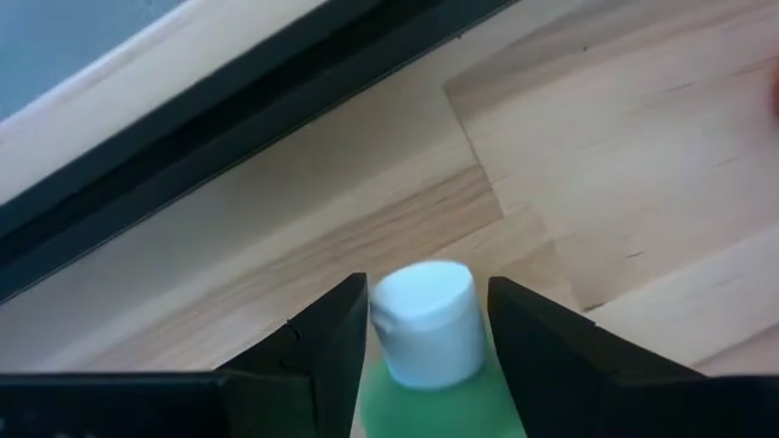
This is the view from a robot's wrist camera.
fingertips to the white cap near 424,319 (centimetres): 1.4
